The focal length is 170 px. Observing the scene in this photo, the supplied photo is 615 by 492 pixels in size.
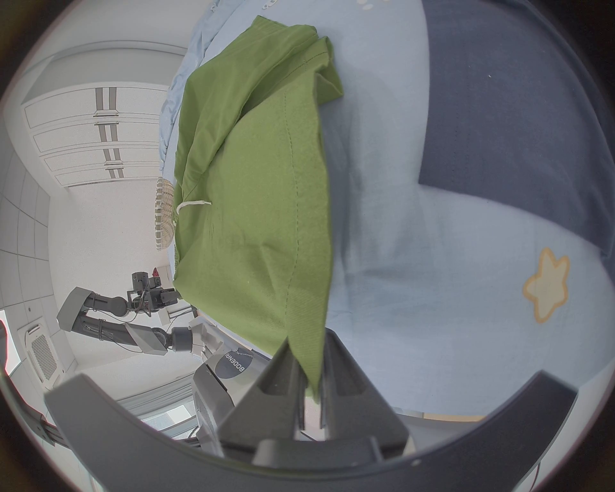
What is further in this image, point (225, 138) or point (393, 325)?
point (225, 138)

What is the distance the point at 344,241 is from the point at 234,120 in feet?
0.521

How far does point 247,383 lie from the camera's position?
0.659 feet

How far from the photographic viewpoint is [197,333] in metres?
0.430

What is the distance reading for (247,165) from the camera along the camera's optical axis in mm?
133

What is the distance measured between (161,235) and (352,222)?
616 mm

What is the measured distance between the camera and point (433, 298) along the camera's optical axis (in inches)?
3.02

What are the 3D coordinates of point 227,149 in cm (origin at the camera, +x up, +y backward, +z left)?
(10.6, -15.5, 8.6)

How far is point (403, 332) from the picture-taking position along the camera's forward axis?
0.304 ft

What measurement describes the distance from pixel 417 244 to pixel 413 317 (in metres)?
0.046

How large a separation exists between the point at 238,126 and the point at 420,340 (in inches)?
8.95

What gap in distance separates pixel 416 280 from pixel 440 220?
0.117 ft

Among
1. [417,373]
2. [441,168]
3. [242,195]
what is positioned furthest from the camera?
[242,195]

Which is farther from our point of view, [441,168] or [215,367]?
[215,367]

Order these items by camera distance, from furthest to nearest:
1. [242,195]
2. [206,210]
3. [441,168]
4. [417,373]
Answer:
1. [206,210]
2. [242,195]
3. [417,373]
4. [441,168]

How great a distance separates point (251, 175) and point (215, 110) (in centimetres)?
11.5

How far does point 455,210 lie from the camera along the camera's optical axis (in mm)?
63

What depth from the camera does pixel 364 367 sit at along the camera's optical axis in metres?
0.115

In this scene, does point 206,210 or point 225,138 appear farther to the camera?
point 206,210

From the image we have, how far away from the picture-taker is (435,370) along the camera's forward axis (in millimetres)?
78

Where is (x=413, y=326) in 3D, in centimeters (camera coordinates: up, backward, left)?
(-5.1, -8.8, -6.8)

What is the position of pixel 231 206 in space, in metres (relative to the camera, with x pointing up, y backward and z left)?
(0.044, -0.169, 0.082)

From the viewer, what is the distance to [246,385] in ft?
0.648
